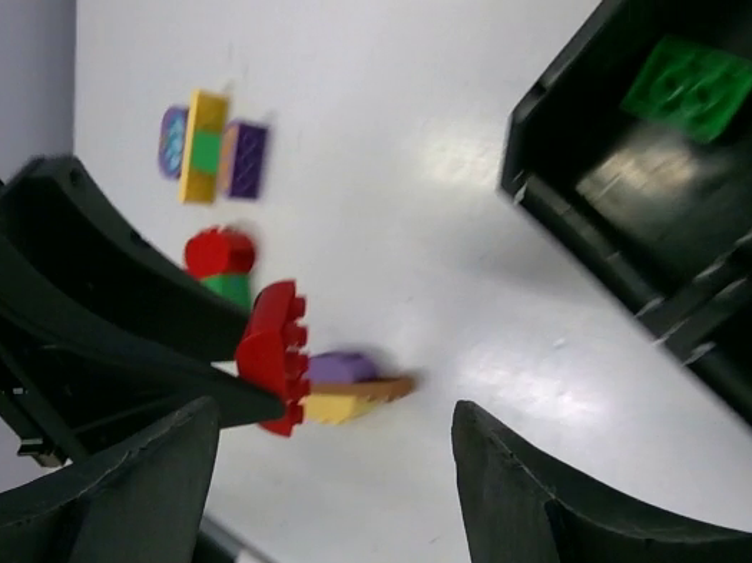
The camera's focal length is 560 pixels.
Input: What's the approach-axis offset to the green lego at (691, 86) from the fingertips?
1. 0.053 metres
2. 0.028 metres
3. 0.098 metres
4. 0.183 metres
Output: 4
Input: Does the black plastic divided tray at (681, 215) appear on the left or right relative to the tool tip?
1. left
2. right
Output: 2
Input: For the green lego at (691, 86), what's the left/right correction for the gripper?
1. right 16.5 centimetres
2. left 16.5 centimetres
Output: 1
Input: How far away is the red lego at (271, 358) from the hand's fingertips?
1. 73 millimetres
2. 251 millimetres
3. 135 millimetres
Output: 1
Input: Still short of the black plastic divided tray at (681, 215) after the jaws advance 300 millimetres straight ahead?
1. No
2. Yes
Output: 1
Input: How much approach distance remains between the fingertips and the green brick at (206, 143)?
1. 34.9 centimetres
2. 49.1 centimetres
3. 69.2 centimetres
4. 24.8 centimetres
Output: 1
